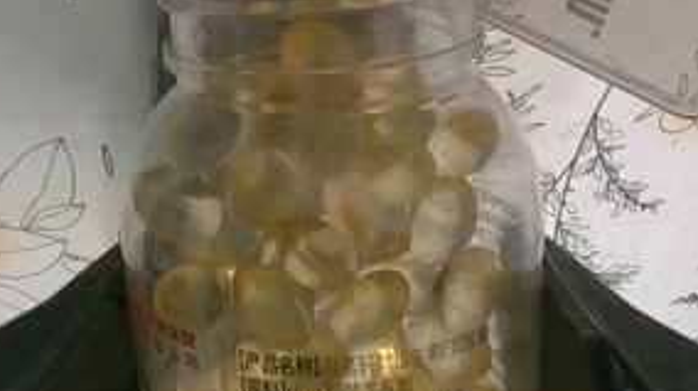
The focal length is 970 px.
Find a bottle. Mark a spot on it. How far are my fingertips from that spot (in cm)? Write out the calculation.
Where the fingertips would meet: at (345, 248), depth ≈ 14.9 cm
Bottle: at (330, 237), depth ≈ 9.8 cm
Ahead = object depth - fingertip depth = 9.8 - 14.9 = -5.1 cm
Right of the fingertips ≈ -0.1 cm
Down from the fingertips ≈ -0.8 cm
Straight-line distance = √(ahead² + right² + down²) = √((-5.1)² + (-0.1)² + (-0.8)²) = 5.2 cm
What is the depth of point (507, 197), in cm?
10.7
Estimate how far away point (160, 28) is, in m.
0.158
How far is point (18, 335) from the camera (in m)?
0.099
